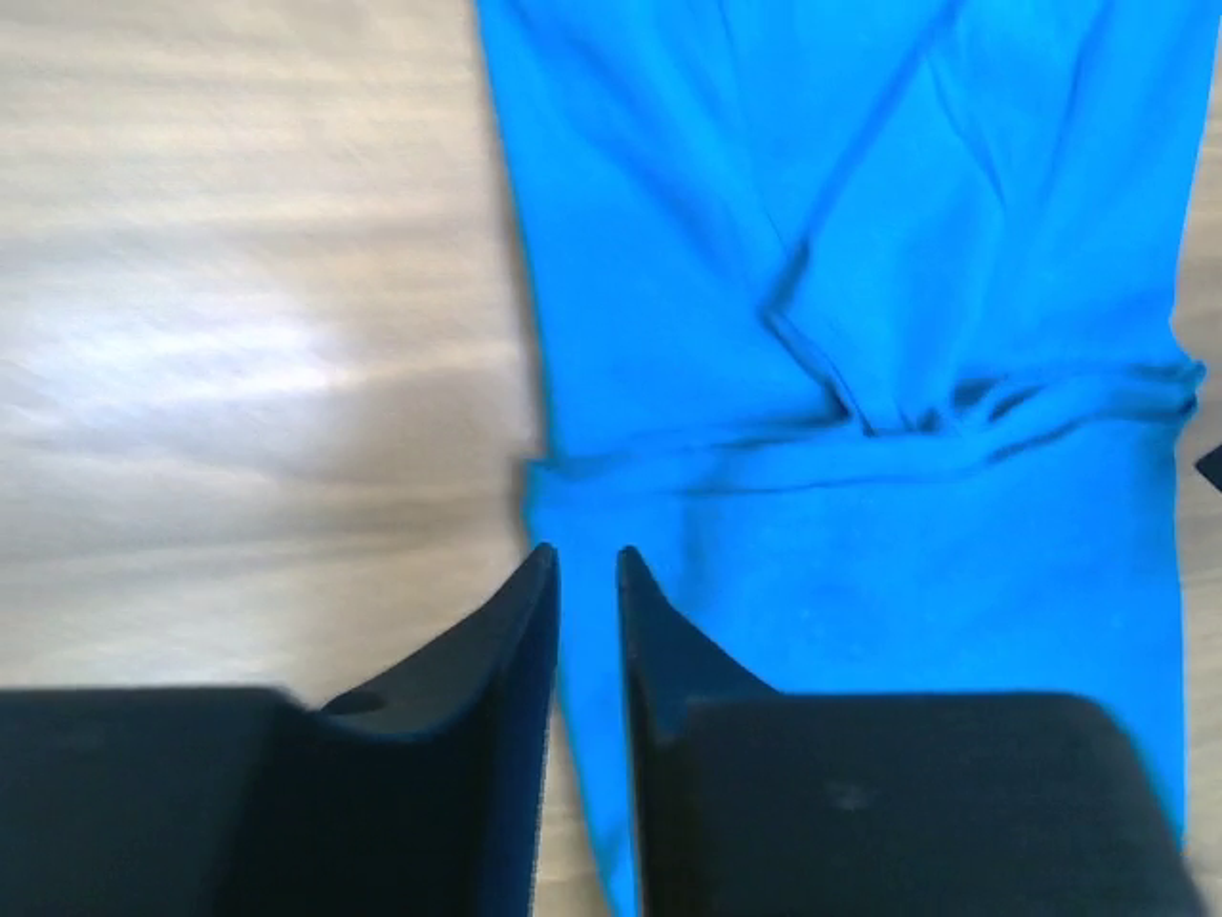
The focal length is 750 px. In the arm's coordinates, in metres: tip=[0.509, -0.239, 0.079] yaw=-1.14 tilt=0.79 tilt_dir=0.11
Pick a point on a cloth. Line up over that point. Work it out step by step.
Cloth: pixel (871, 381)
Going straight down, the gripper lands at: (532, 512)
Offset right in the image ~ 0.101 m
Offset up in the image ~ 0.034 m
Image right, in the arm's axes = (cos(yaw), sin(yaw)) = (cos(-1.14), sin(-1.14)) = (0.418, -0.909)
Image up, in the arm's axes = (-sin(yaw), cos(yaw)) = (0.909, 0.418)
Move = offset right * image right + offset up * image up = 0.101 * (0.418, -0.909) + 0.034 * (0.909, 0.418) = (0.073, -0.078) m
Goal = tip + move = (0.509, -0.239) + (0.073, -0.078) = (0.582, -0.317) m
Length of the move = sqrt(0.073**2 + (-0.078)**2) = 0.107 m
Lined up before the move (within 0.02 m)? 0.107 >= 0.02, so no
